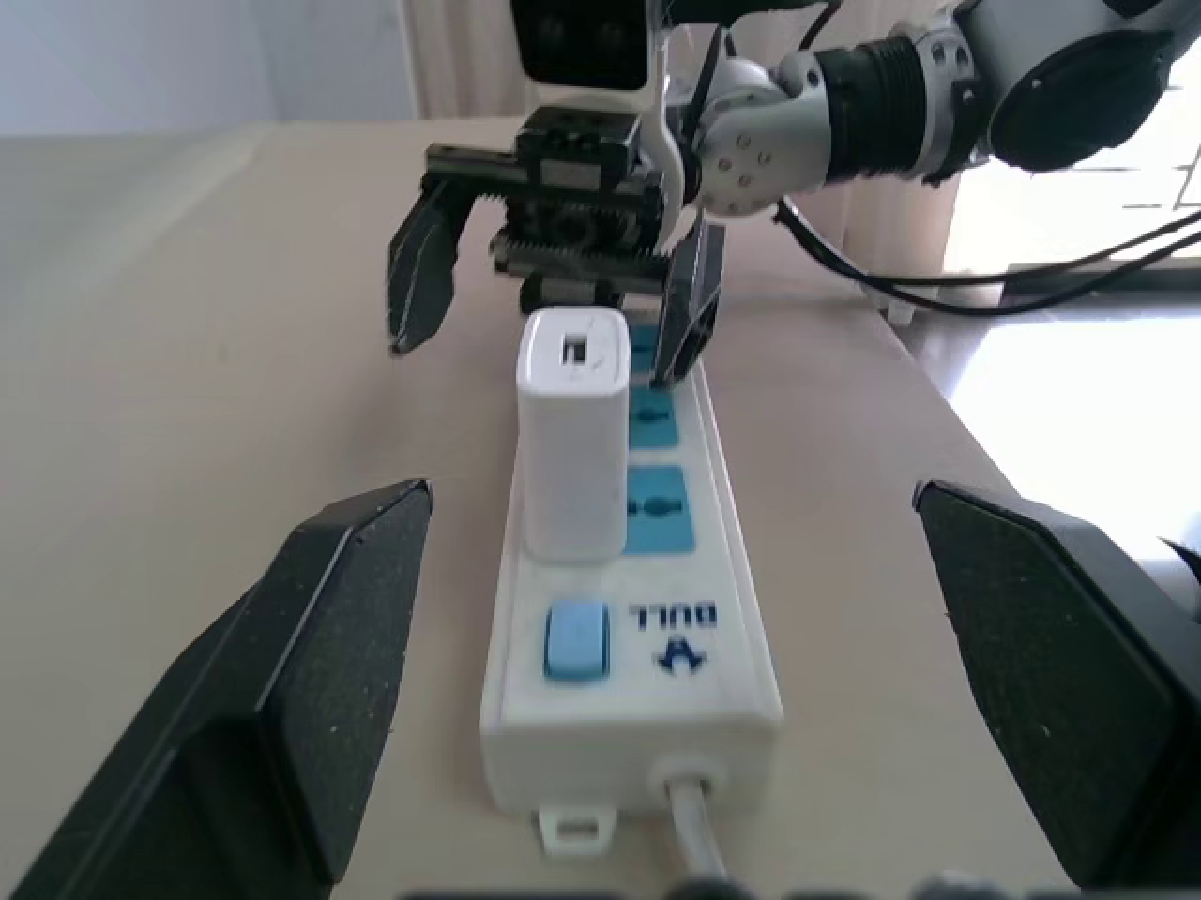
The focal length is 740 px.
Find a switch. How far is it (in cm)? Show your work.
Location: (577, 638)
Opposite edges: (545, 641), (608, 641)
Span in pixels = 608 - 545 = 63 px
Real span: about 1.3 cm
Depth = focal length * real span / span in pixels = 740 * 1.3 / 63 = 15.3 cm
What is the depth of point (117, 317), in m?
0.367
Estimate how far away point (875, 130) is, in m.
0.298
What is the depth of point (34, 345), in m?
0.347
